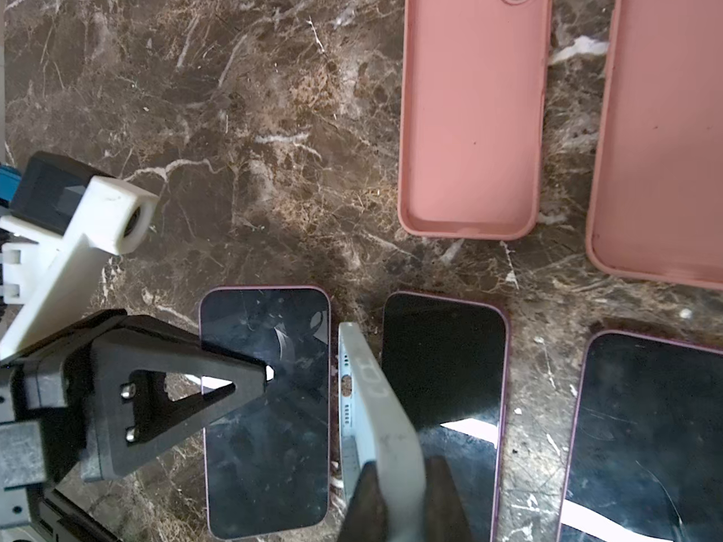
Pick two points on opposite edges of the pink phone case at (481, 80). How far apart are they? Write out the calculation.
Real span ≈ 7.5 cm
Endpoints: (403, 77), (544, 84)
Span in pixels = √((544 − 403)² + (84 − 77)²) = 141 px
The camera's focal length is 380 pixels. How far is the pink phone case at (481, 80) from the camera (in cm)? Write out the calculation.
Distance = focal length × real span ÷ span in pixels = 380 × 7.5 ÷ 141 = 20.2 cm
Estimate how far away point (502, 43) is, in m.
0.188
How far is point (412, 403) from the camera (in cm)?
21.2
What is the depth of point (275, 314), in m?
0.216
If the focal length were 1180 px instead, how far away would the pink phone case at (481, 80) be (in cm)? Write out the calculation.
Distance = focal length × real span ÷ span in pixels = 1180 × 7.5 ÷ 141 = 62.8 cm
